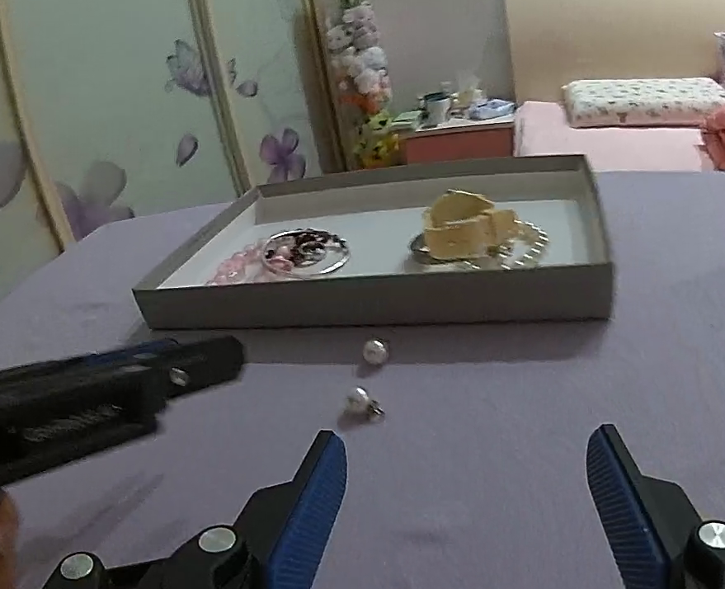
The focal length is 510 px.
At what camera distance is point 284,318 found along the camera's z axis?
31.6 cm

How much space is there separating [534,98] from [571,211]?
6.275 ft

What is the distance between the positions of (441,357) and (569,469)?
9.7 centimetres

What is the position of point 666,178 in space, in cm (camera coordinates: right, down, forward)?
(27.7, -11.2, 40.4)

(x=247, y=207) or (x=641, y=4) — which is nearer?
(x=247, y=207)

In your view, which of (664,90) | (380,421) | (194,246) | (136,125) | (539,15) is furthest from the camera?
(539,15)

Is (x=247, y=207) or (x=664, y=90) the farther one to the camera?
(x=664, y=90)

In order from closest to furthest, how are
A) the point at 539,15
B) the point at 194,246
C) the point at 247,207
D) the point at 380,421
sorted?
1. the point at 380,421
2. the point at 194,246
3. the point at 247,207
4. the point at 539,15

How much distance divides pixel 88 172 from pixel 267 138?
88.4 centimetres

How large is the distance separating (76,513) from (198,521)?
0.272 ft

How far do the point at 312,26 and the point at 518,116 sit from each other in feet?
3.471

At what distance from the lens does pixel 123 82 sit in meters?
1.206

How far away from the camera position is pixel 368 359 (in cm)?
26.7

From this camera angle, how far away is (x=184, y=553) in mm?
74

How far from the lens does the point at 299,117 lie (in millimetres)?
2116

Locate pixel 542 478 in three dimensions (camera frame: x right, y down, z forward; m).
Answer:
(0.067, 0.072, 0.178)

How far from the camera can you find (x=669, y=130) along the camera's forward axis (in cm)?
146.7

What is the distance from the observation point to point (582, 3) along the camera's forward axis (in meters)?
1.748

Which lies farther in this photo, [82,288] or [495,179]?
[82,288]

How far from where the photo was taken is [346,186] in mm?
483

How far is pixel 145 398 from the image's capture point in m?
0.123

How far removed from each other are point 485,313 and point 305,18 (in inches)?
89.86

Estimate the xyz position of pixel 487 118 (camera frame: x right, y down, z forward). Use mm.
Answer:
(480, -716, 1931)
